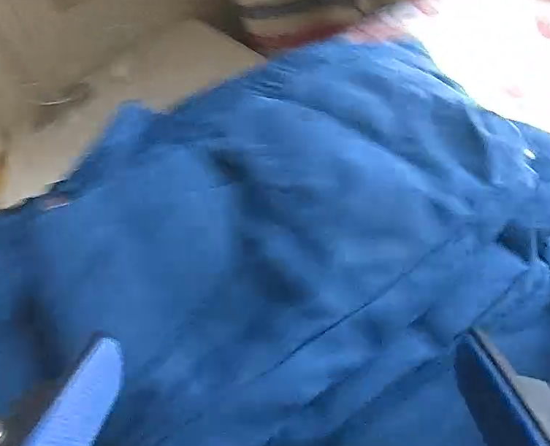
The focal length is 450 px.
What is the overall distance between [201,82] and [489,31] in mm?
521

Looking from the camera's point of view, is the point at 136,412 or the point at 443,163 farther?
the point at 443,163

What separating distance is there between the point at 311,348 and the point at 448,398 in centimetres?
5.3

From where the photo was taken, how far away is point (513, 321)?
151 mm

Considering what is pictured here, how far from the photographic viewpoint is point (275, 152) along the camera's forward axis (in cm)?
19.7

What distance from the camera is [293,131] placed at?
205mm

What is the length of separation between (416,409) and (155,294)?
0.360ft

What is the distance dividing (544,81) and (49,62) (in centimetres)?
97.4

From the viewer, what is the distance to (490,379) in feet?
0.276

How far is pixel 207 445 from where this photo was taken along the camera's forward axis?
146 millimetres

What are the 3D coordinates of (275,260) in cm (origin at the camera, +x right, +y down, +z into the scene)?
(0.0, 1.4, 16.9)

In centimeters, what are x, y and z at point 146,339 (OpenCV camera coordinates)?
(-5.0, 4.5, 16.6)

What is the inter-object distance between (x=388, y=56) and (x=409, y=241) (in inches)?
6.09

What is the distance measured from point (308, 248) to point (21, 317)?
0.204 m

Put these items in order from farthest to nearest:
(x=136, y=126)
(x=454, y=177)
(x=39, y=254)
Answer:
(x=136, y=126)
(x=39, y=254)
(x=454, y=177)

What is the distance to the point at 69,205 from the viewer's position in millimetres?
220

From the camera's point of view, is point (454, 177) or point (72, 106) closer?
point (454, 177)

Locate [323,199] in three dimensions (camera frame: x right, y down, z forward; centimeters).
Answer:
(1.9, -0.9, 17.4)

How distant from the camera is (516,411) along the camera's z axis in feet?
0.237

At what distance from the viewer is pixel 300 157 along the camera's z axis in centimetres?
19.1

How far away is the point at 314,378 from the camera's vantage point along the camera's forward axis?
0.150m

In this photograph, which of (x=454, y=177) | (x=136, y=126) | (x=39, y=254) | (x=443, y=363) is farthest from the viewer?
(x=136, y=126)

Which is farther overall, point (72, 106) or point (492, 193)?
point (72, 106)
